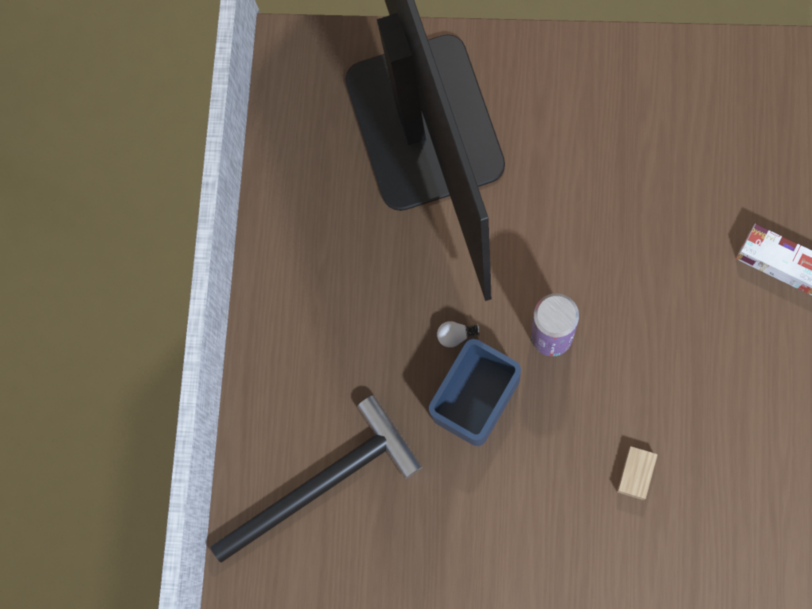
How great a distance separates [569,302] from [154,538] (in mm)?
1313

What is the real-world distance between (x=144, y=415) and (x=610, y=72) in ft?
4.273

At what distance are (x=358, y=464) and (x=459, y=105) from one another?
0.497 metres

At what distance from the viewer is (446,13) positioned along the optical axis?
2652 millimetres

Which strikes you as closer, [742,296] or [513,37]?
[742,296]

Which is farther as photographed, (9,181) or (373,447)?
(9,181)

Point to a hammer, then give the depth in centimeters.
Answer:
(327, 479), 152.7 centimeters

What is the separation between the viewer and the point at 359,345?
1.588 meters

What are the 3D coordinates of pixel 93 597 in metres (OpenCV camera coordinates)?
(-0.621, 0.584, 2.434)

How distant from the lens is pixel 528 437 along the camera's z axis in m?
1.545

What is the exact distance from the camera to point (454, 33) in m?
1.674

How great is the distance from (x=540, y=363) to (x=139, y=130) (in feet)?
4.568

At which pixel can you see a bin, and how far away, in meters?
(475, 392), 1.560 meters

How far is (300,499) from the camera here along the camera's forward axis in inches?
60.05

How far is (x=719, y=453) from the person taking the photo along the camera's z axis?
4.996 ft

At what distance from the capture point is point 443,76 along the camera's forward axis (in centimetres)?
165.0

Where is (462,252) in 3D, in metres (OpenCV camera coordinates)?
(0.074, -0.068, 1.605)

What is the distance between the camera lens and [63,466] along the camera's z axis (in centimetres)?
249.7

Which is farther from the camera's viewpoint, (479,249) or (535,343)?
(535,343)
